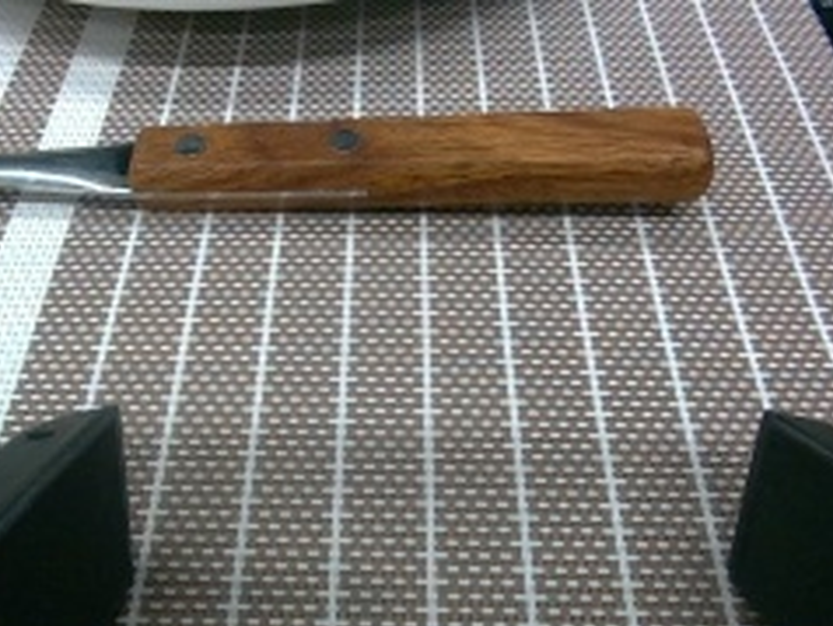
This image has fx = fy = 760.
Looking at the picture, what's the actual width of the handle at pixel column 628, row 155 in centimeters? 1.4 cm
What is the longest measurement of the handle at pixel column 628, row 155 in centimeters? 9.7 cm
